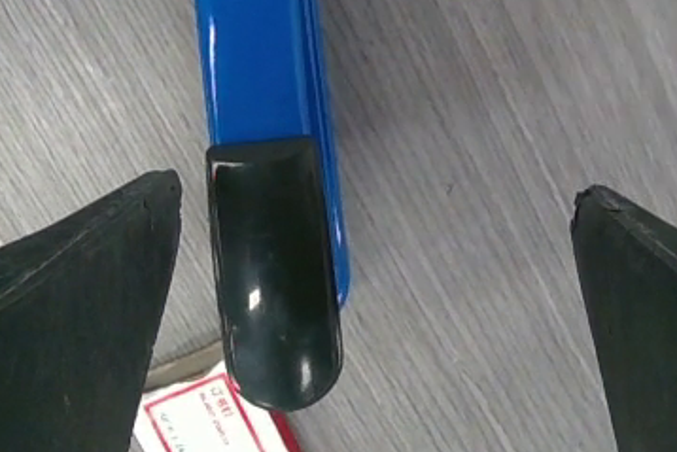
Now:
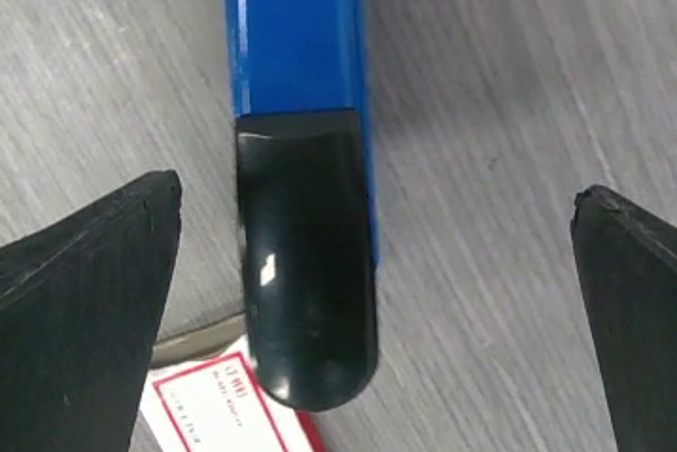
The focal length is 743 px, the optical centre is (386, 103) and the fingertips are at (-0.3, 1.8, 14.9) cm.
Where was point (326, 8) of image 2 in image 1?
[283, 50]
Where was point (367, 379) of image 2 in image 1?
[335, 379]
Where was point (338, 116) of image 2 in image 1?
[297, 143]
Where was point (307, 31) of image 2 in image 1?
[267, 70]
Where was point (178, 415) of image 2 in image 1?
[169, 435]
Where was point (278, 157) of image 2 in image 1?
[247, 181]
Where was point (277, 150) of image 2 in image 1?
[245, 175]
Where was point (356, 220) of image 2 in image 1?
[316, 232]
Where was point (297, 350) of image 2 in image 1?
[270, 354]
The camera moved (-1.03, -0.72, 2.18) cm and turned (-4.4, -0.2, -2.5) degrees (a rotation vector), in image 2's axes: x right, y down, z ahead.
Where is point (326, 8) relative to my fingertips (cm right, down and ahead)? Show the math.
In image 1: (283, 50)
Lens distortion: small
Without the rotation = (283, 50) rotated by (4.4, 0.2, 2.5) degrees = (288, -12)
Disparity in x = 288 - 326 = -38 px
Pixels from centre = 288 - 386 = -98 px
Depth = (focal length · move right - pixels from centre · move ahead) / disparity = (743 · (-1.03) - (-98) · 2.18) / (-38) = (-765.29 - (-213.64)) / (-38) = -551.65 / (-38) = 14.5 cm
Right of the camera = (x - centre x) · depth / focal length = (326 - 386) · 14.5 / 743 = -1.2 cm
Down from the camera = (y - centre y) · depth / focal length = (8 - 103) · 14.5 / 743 = -1.9 cm
From the fingertips = (right, down, depth) - fingertips = (-1.2, -1.9, 14.5) - (-0.3, 1.8, 14.9) = (-0.9, -3.7, -0.4) cm
Between the fingers? no
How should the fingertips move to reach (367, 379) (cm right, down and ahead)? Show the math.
In image 1: (335, 379)
Lens distortion: small
Without the rotation = (335, 379) rotated by (4.4, 0.2, 2.5) degrees = (328, 313)
Disparity in y = 313 - 379 = -66 px
Pixels from centre = 313 - 103 = 210 px
Depth = (focal length · move down - pixels from centre · move ahead) / disparity = (743 · (-0.72) - 210 · 2.18) / (-66) = (-534.96 - 457.8) / (-66) = -992.76 / (-66) = 15.0 cm
Right of the camera = (x - centre x) · depth / focal length = (367 - 386) · 15.0 / 743 = -0.4 cm
Down from the camera = (y - centre y) · depth / focal length = (379 - 103) · 15.0 / 743 = 5.6 cm
From the fingertips = (right, down, depth) - fingertips = (-0.4, 5.6, 15.0) - (-0.3, 1.8, 14.9) = (-0.1, 3.8, 0.1) cm
Between the fingers? no
